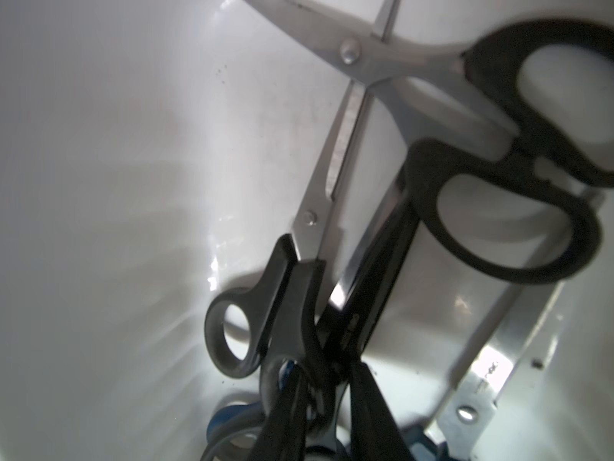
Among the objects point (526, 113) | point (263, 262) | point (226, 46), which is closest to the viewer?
point (526, 113)

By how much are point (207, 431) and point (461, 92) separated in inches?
6.63

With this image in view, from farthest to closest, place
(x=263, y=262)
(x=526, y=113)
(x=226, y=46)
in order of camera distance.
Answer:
(x=263, y=262) > (x=226, y=46) > (x=526, y=113)

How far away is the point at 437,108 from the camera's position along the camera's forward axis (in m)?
0.07

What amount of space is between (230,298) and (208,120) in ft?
0.20

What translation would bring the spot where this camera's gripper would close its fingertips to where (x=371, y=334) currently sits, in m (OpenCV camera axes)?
(0.018, -0.014, 0.001)

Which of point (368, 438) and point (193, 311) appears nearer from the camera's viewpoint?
point (368, 438)

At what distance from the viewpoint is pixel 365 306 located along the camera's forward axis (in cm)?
8.7

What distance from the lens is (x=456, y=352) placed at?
0.09 meters

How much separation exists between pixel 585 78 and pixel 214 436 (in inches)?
6.82

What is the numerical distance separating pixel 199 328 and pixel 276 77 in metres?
0.10

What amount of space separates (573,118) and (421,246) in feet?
0.16

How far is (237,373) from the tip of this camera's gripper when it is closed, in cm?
4.1

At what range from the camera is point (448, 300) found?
8.5 cm

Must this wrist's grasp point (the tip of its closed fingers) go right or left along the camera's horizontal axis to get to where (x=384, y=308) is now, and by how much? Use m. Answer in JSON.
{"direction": "right", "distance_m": 0.021}

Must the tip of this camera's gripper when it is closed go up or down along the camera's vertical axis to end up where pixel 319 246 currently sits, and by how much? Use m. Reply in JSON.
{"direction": "up", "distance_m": 0.045}

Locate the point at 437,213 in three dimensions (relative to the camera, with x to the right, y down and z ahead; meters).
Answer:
(0.038, -0.005, 0.073)

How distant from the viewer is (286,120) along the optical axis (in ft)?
0.27

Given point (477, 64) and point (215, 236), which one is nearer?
point (477, 64)

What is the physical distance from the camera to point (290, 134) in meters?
0.08

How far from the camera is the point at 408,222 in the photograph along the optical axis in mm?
78

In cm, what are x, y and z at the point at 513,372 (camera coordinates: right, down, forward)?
(7.2, 4.6, 8.5)

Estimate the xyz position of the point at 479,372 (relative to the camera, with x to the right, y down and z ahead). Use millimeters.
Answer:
(62, 47, 89)

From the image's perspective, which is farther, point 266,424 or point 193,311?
point 193,311

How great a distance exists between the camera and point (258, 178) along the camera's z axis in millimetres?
91

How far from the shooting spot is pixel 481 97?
0.06m
